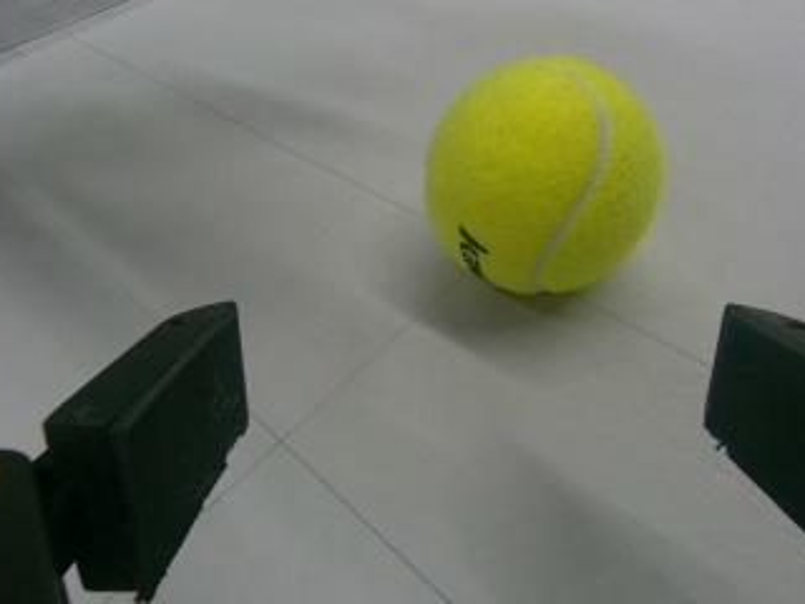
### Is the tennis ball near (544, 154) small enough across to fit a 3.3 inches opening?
Yes.

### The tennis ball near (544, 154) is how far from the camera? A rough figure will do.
5 inches.

